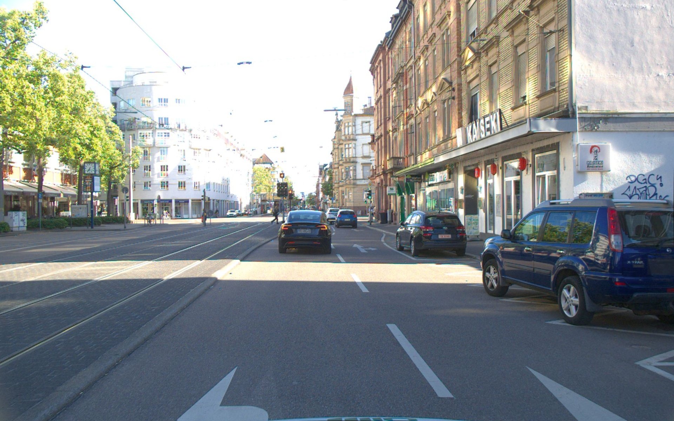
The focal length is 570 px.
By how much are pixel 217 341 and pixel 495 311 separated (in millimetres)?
4545

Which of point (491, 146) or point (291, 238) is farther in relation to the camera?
point (491, 146)

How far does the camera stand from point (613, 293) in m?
7.32

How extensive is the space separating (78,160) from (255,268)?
44.4 m

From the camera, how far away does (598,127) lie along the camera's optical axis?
1688 cm

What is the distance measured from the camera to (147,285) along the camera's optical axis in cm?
1129

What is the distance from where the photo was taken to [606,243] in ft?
24.6

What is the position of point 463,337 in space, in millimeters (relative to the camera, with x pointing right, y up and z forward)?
(1496, -1532, 6988)

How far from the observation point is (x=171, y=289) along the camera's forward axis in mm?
10523

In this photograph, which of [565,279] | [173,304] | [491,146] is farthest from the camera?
[491,146]

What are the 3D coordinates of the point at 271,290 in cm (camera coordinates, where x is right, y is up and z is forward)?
(-137, -154, 1100)

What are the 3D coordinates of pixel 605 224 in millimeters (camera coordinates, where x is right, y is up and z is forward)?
(3544, -215, 7650)

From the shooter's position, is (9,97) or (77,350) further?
(9,97)

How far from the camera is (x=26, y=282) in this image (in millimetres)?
11961

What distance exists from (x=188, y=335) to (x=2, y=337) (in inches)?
84.6

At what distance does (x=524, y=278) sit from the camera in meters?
9.48

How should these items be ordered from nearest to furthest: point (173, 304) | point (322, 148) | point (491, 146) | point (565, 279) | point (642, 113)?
point (565, 279) < point (173, 304) < point (642, 113) < point (491, 146) < point (322, 148)

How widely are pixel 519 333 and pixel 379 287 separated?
4464 mm

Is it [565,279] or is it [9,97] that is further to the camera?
[9,97]

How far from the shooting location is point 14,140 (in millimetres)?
39249

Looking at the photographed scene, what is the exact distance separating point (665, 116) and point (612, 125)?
5.48ft

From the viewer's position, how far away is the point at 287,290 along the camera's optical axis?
10.9m

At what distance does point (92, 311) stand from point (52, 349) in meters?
2.39
